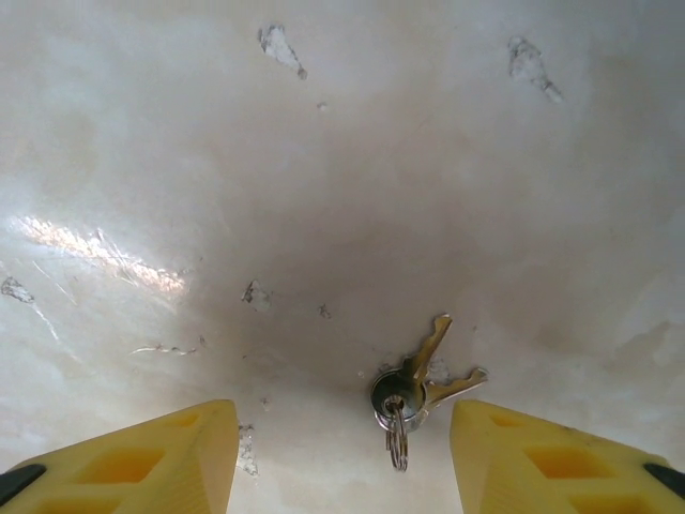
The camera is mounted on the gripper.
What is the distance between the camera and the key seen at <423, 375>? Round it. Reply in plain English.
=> The camera is separated from the key seen at <423, 375> by 4 inches.
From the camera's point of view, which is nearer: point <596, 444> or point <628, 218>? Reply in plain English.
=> Between point <596, 444> and point <628, 218>, the one that comes first in depth is point <596, 444>.
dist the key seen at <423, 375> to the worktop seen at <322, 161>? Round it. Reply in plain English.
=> The distance of the key seen at <423, 375> from the worktop seen at <322, 161> is about 2 inches.
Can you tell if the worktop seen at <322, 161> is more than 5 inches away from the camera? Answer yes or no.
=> No
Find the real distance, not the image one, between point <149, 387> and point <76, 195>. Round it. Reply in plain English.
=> The 3D distance between point <149, 387> and point <76, 195> comes to 2 inches.
